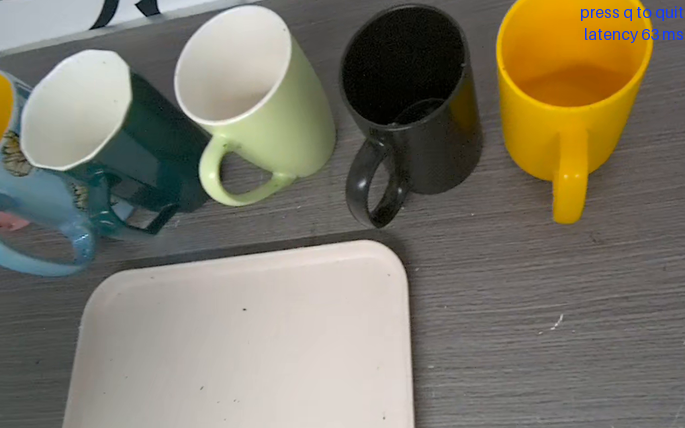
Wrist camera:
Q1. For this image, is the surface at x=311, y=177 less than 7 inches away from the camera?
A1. No.

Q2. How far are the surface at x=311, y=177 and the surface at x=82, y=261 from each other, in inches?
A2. 7.6

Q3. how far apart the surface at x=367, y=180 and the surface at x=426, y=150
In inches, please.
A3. 1.6

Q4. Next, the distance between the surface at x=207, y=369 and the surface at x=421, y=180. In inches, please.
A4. 8.2

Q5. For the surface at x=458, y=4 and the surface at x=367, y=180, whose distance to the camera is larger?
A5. surface at x=458, y=4

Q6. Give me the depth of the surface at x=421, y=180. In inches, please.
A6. 12.3

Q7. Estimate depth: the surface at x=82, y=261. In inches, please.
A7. 15.9

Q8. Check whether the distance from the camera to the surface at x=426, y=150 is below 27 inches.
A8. Yes.

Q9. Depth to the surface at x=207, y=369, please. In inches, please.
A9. 14.1

